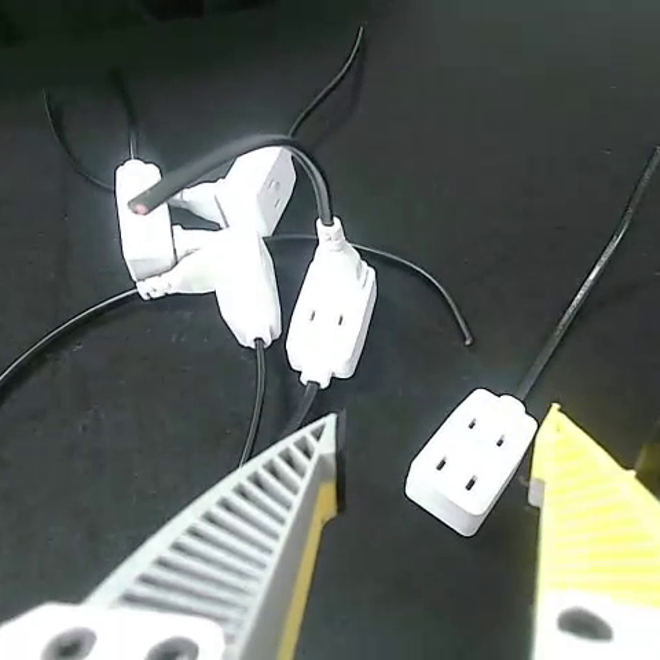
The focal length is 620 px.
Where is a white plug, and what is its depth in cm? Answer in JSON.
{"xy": [462, 470], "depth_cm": 21.8}
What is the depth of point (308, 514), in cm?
10.2
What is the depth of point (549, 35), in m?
0.385
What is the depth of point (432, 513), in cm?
23.1
